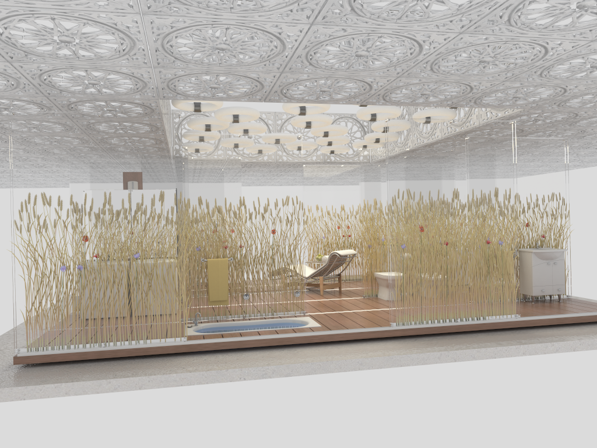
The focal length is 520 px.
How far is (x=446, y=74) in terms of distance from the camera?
525 cm

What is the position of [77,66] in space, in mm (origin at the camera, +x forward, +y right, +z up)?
(4680, -1998, 1428)

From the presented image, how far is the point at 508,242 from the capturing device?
678cm

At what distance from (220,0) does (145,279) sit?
337 centimetres

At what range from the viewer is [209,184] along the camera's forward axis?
7.20 metres

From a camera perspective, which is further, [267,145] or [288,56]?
[267,145]

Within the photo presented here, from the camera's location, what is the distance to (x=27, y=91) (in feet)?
18.0

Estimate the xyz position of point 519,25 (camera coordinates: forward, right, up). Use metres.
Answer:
(3.95, 1.69, 1.52)

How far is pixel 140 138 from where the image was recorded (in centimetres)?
580

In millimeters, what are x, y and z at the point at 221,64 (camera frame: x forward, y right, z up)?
(4749, -710, 1465)

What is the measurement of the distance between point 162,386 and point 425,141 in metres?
4.22

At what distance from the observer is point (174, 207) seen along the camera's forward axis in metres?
5.88

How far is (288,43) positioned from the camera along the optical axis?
13.9 feet

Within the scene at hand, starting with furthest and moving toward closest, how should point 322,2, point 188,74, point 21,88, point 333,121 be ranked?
point 333,121, point 21,88, point 188,74, point 322,2

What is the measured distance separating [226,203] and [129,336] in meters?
2.31

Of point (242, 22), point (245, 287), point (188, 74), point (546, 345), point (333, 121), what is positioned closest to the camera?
point (242, 22)

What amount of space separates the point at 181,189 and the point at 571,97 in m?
4.87

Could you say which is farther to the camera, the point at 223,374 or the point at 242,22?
the point at 223,374

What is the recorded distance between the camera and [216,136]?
7.22m

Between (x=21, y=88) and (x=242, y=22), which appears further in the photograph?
(x=21, y=88)

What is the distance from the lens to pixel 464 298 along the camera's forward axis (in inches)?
262

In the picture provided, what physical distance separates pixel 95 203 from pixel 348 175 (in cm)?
680

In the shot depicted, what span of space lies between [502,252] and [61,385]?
17.7 ft
